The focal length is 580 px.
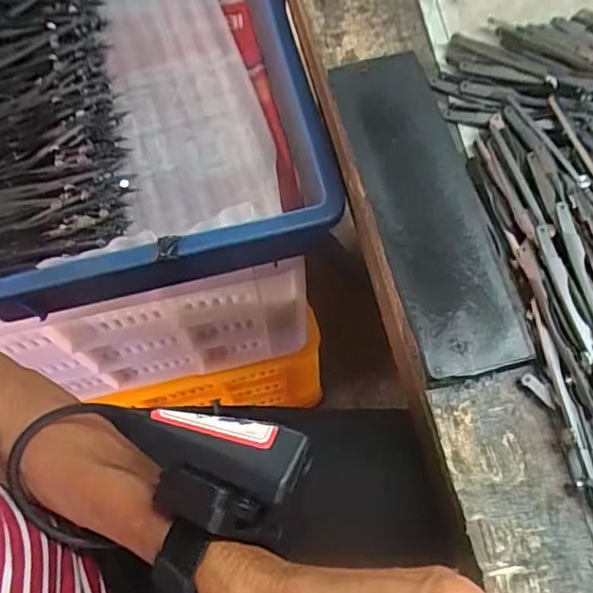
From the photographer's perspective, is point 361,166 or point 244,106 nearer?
point 361,166

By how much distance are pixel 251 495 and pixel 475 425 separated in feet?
0.445

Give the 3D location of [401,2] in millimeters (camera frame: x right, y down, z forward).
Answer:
(72, -201, 409)

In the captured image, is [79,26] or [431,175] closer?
[431,175]

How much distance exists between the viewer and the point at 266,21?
0.469m

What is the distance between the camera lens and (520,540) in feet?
0.912

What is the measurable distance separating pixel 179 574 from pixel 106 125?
374 millimetres

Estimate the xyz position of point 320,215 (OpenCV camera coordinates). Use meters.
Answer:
(0.016, -0.054, 0.393)

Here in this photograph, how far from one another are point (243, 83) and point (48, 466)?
1.237 ft

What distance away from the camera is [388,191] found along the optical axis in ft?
1.137

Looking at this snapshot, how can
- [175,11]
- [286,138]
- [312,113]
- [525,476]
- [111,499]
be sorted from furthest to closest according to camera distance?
[175,11]
[286,138]
[312,113]
[525,476]
[111,499]

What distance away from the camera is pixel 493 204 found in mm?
346

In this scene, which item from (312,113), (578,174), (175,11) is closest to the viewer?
(578,174)

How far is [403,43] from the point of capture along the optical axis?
1.295 ft

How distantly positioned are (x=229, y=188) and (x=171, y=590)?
32.6 cm

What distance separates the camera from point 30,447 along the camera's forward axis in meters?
0.270

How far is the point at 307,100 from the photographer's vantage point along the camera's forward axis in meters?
0.446

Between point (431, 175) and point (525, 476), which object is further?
point (431, 175)

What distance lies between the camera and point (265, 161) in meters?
0.485

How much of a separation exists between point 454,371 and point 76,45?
0.411 m

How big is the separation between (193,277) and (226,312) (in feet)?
0.453

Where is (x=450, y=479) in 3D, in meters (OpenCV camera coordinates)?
(0.078, 0.092, 0.293)

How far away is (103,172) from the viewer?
440 mm
